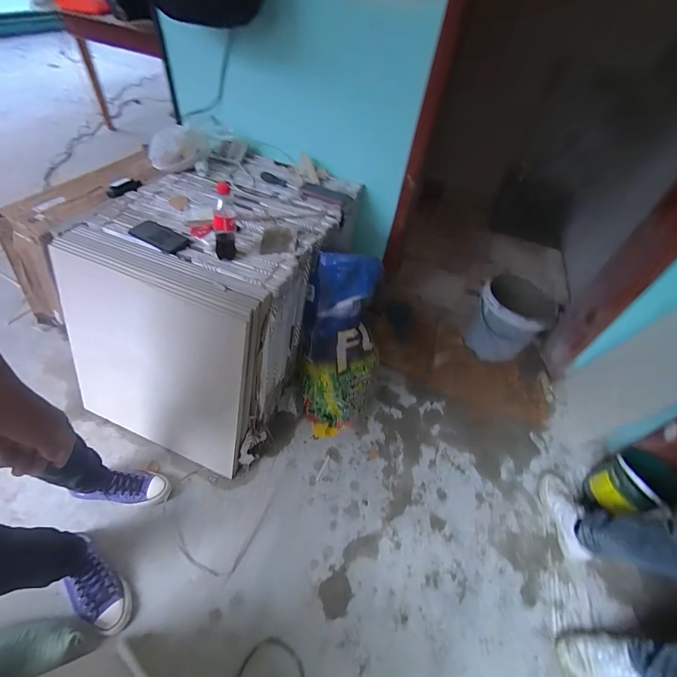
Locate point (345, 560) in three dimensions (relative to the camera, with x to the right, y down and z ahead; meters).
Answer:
(0.019, 0.633, 0.985)

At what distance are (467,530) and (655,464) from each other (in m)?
0.623

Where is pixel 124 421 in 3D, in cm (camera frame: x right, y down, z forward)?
(-70.5, 27.3, 113.7)

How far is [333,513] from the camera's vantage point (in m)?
1.061

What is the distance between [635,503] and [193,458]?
132.3cm

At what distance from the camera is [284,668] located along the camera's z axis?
0.834 m

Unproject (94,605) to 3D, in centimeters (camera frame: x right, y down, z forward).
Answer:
(-58.7, 64.4, 83.2)

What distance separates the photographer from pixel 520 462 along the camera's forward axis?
3.978ft

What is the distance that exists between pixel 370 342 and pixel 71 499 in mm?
1009

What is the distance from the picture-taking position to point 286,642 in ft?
2.843

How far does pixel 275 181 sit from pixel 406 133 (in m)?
0.537

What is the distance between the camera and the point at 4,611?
82.1 cm

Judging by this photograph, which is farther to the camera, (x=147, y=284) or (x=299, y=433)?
(x=299, y=433)

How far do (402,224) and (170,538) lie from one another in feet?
4.453

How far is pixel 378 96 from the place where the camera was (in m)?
1.156

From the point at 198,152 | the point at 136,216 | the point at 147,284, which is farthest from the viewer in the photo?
the point at 198,152

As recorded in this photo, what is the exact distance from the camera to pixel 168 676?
790 mm

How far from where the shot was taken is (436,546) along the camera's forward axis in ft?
3.376

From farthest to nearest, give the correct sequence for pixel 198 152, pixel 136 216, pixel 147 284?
pixel 198 152, pixel 136 216, pixel 147 284

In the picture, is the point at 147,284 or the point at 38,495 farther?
the point at 38,495

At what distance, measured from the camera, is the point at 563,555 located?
3.429ft

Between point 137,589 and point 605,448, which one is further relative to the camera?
point 605,448

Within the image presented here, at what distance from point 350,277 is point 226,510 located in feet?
2.593
